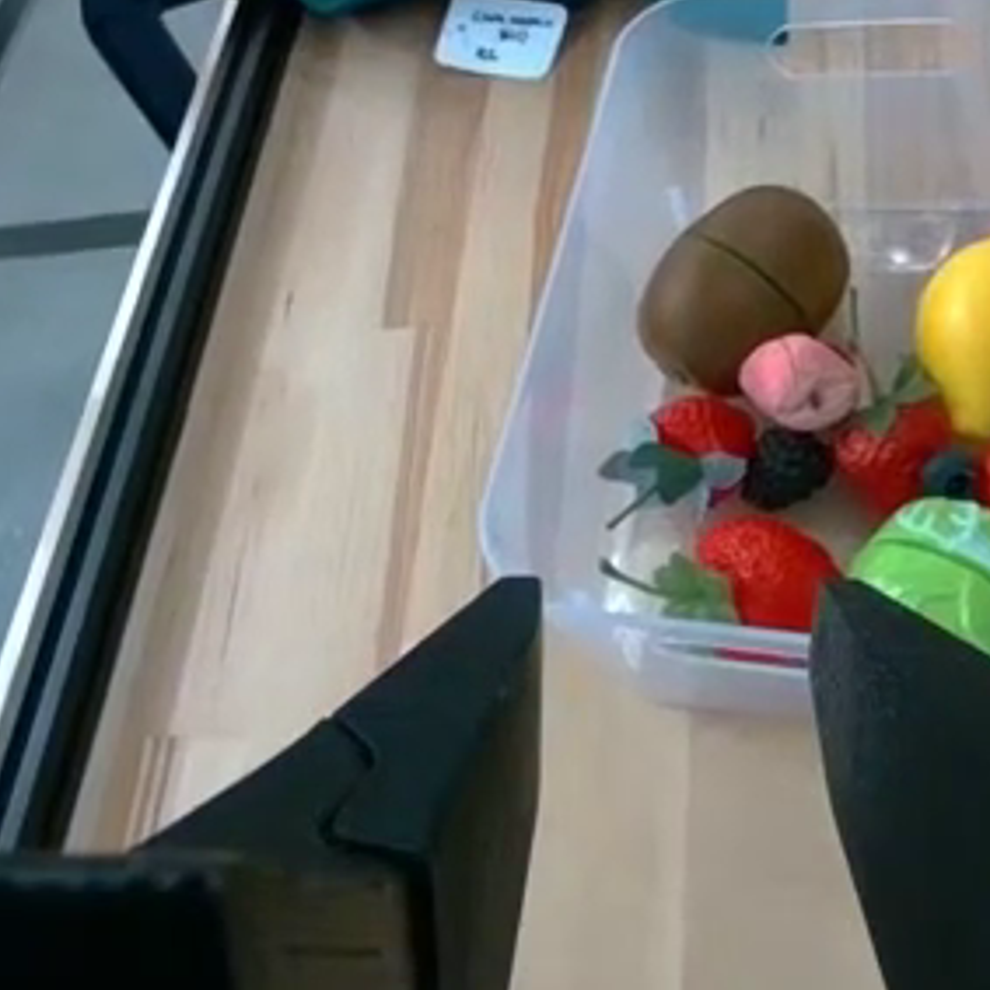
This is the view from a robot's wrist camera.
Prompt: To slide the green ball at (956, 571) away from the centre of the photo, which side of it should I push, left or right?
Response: left

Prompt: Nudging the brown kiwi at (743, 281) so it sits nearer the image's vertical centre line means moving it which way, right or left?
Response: left

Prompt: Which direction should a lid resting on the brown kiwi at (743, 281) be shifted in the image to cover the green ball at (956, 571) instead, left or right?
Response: right

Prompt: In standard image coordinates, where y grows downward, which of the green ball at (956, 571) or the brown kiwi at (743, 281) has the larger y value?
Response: the green ball

